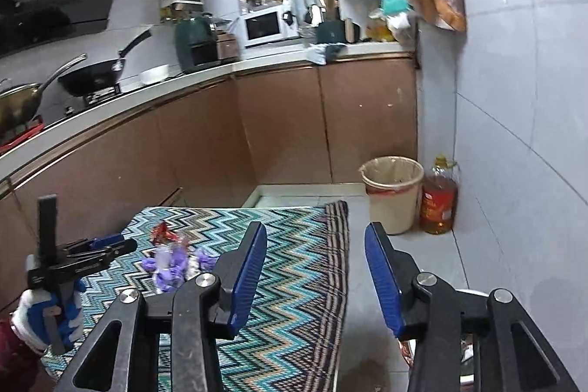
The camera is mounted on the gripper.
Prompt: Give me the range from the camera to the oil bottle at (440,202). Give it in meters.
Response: 1.031

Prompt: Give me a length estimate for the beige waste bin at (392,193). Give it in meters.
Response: 0.367

